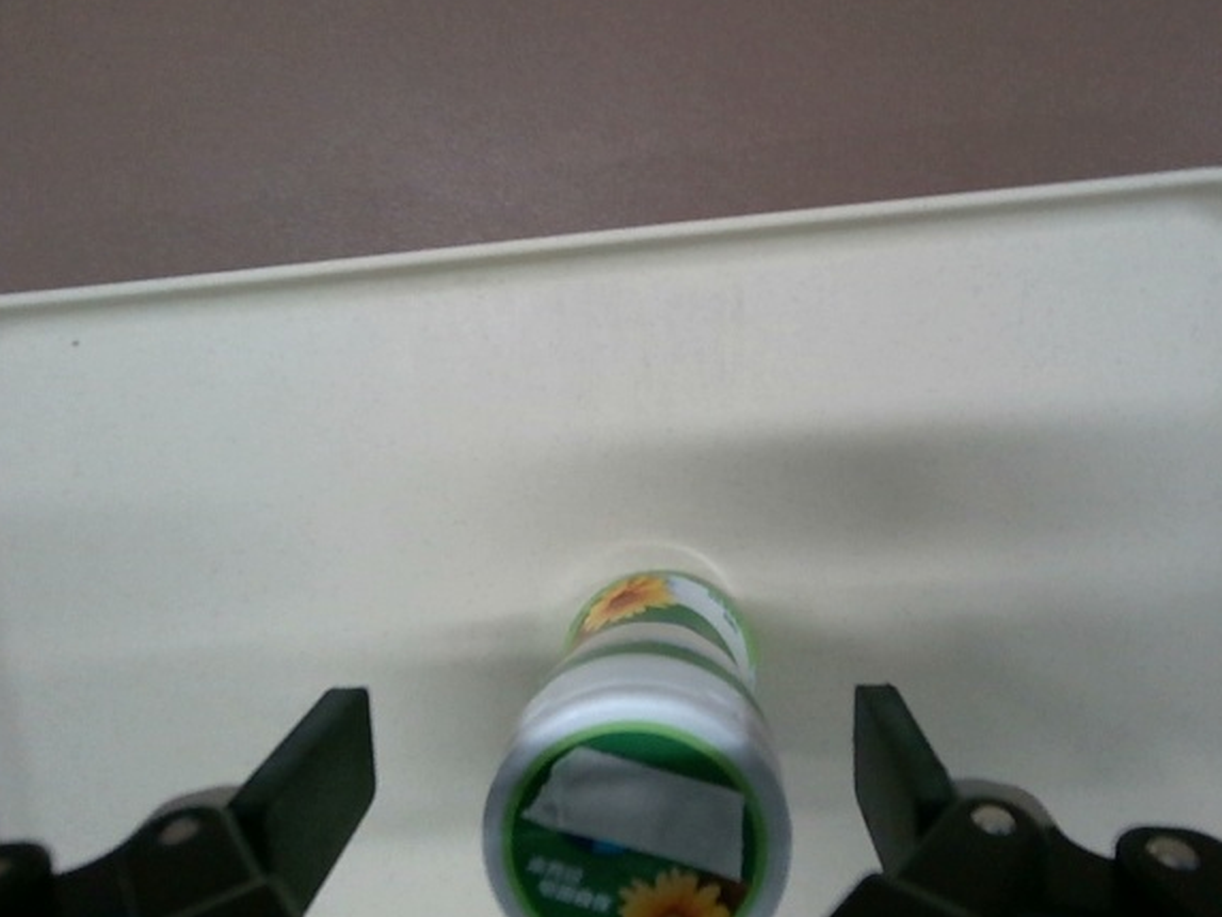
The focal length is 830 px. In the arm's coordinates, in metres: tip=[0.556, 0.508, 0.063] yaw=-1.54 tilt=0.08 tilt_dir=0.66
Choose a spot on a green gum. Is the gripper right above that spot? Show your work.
Green gum: at (642, 781)
Spot straight below the gripper: (617, 692)
Gap right in the picture: about 0.006 m
Gap up in the picture: about -0.008 m
Picture right, in the arm's axes = (cos(yaw), sin(yaw)) = (cos(-1.54), sin(-1.54)) = (0.031, -1.000)
Picture up, in the arm's axes = (-sin(yaw), cos(yaw)) = (1.000, 0.031)
Move = gap right * picture right + gap up * picture up = 0.006 * (0.031, -1.000) + (-0.008) * (1.000, 0.031) = (-0.008, -0.006) m
New position = tip + move = (0.556, 0.508) + (-0.008, -0.006) = (0.548, 0.502) m
Distance to move = sqrt((-0.008)^2 + (-0.006)^2) = 0.010 m
Lined up (within 0.02 m)? 0.010 < 0.02, so yes
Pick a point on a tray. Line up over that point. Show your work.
Tray: at (299, 453)
Spot straight below the gripper: (617, 692)
Gap right in the picture: about -0.094 m
Gap up in the picture: about 0.040 m
Picture right, in the arm's axes = (cos(yaw), sin(yaw)) = (cos(-1.54), sin(-1.54)) = (0.031, -1.000)
Picture up, in the arm's axes = (-sin(yaw), cos(yaw)) = (1.000, 0.031)
Move = gap right * picture right + gap up * picture up = -0.094 * (0.031, -1.000) + 0.040 * (1.000, 0.031) = (0.037, 0.095) m
New position = tip + move = (0.556, 0.508) + (0.037, 0.095) = (0.593, 0.603) m
Distance to move = sqrt(0.037^2 + 0.095^2) = 0.102 m
Lined up already (within 0.02 m)? 0.102 >= 0.02, so no
